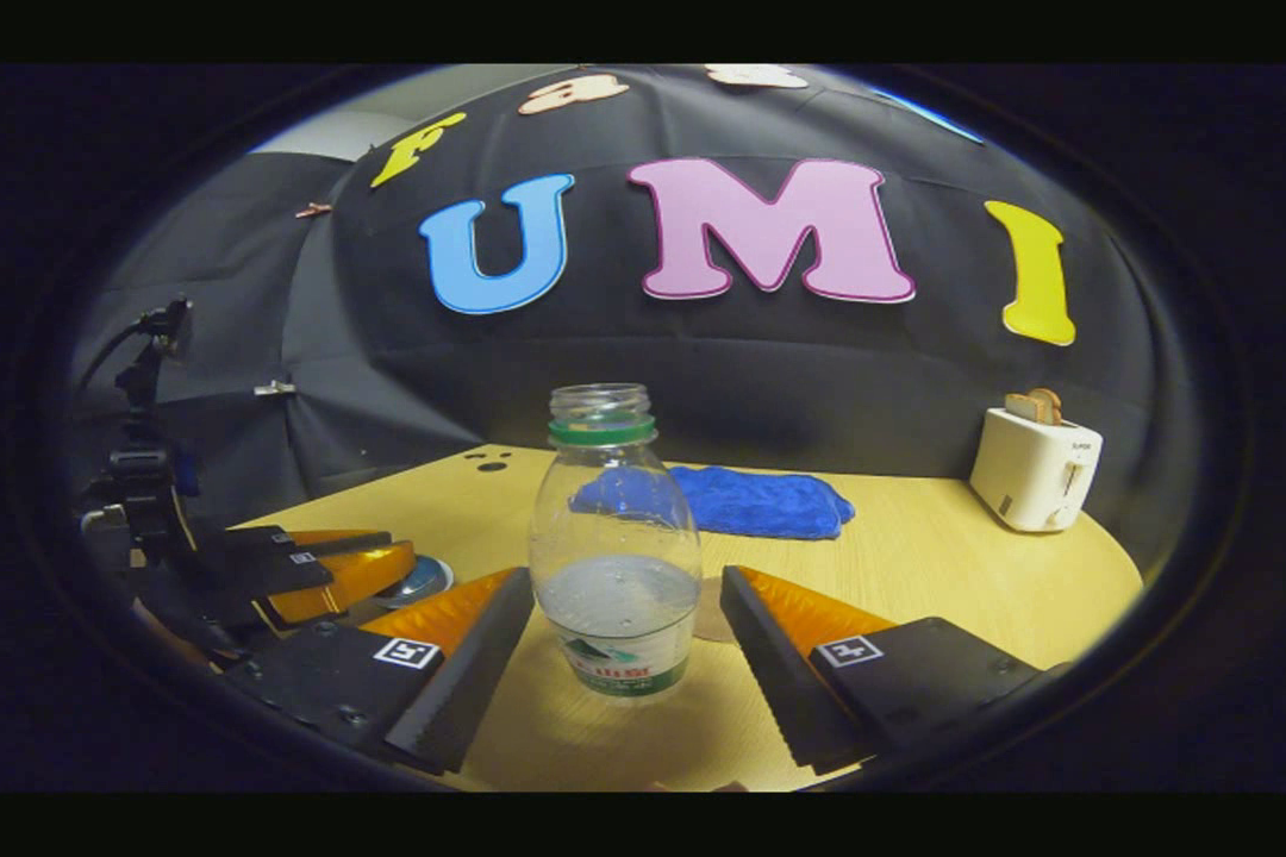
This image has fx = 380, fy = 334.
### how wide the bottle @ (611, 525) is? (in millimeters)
68 mm

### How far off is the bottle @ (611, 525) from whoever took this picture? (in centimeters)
13.5 cm

